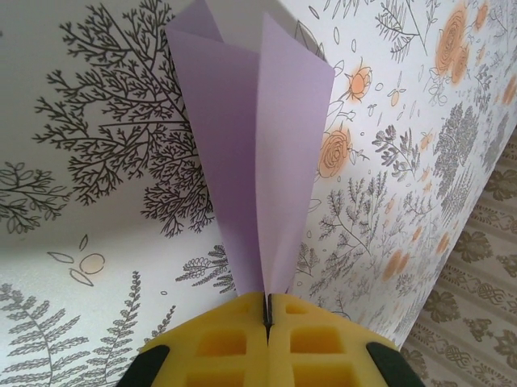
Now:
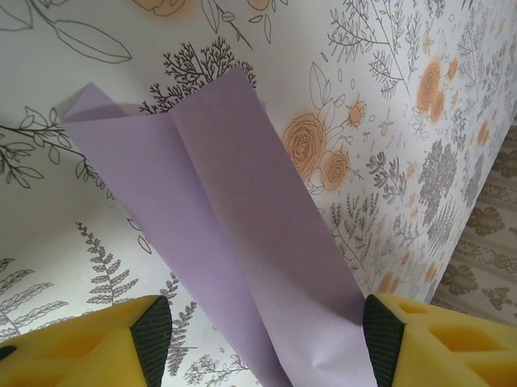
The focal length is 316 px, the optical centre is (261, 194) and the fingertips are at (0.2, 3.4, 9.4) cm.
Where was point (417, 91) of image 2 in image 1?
[436, 48]
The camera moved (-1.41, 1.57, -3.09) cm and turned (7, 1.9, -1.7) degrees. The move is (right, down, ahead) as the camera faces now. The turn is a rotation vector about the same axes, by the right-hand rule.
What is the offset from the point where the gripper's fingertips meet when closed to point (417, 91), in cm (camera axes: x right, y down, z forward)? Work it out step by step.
In image 1: (436, 48)
Lens distortion: small
With the camera's turn undone = (436, 48) rotated by (-7, -1.9, 1.7) degrees = (418, 99)
Parallax in y = 99 - 91 = 8 px, too small to triangulate
Estimated depth ≈ 25.8 cm
Right of the camera ≈ 12.9 cm
Down from the camera ≈ -8.5 cm
Offset = (right, down, depth) - fingertips = (12.9, -8.5, 25.8) - (0.2, 3.4, 9.4) = (12.7, -11.9, 16.4) cm
Between the fingers? no
